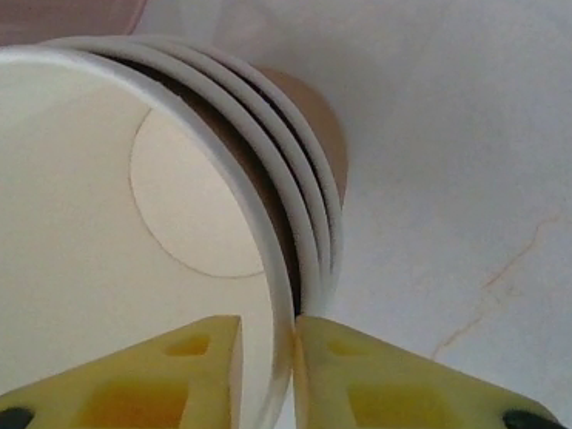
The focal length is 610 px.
<question>If the image centre were the origin and the x-axis pointed right, would the takeout cup at (31, 252)'s x value be positive or negative?
A) positive B) negative</question>
<answer>B</answer>
<question>If the takeout cup at (31, 252) were pushed directly toward the centre of the photo, which way would it move in the image, right or left?
A) right B) left</question>
<answer>A</answer>
